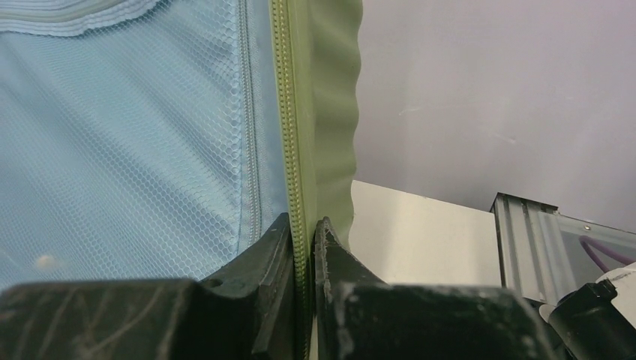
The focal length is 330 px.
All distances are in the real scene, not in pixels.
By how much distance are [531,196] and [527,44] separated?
25.0 cm

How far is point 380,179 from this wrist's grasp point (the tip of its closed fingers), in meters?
0.508

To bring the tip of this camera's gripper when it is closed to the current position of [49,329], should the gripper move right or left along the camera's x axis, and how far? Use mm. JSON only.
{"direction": "left", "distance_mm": 21}

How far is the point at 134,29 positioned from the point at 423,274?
0.407 m

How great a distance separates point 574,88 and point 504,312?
0.544 metres

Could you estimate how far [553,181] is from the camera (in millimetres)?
517

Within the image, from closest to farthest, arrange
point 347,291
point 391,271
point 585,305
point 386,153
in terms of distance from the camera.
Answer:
point 347,291
point 585,305
point 391,271
point 386,153

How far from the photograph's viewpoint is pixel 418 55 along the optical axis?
1.586 ft

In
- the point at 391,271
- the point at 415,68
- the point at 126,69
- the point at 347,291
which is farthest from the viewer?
the point at 415,68

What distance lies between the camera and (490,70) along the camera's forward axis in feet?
1.513

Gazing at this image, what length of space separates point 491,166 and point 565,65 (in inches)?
6.98

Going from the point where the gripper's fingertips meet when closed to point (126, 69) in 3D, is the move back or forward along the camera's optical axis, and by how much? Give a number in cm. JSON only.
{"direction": "forward", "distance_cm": 6.3}

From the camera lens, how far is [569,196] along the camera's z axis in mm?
520

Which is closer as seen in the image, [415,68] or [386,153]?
[415,68]

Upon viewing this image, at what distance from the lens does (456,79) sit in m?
0.485

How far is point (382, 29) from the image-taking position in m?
0.478

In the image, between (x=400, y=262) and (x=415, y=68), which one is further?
(x=415, y=68)

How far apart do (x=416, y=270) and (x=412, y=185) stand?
0.721ft

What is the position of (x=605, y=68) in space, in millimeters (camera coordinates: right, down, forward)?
(373, -149, 413)

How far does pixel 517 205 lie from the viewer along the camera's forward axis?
21.56 inches

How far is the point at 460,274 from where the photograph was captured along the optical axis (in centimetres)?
43.3

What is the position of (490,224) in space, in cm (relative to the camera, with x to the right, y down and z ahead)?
(27.4, 6.3, 50.6)

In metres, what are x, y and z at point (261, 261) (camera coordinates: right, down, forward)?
(-0.015, 0.022, 0.091)

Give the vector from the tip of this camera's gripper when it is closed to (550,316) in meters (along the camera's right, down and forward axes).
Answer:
(0.208, 0.098, 0.128)

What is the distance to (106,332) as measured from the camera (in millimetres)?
31

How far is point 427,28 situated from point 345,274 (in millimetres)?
473

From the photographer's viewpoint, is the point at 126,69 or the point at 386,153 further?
the point at 386,153
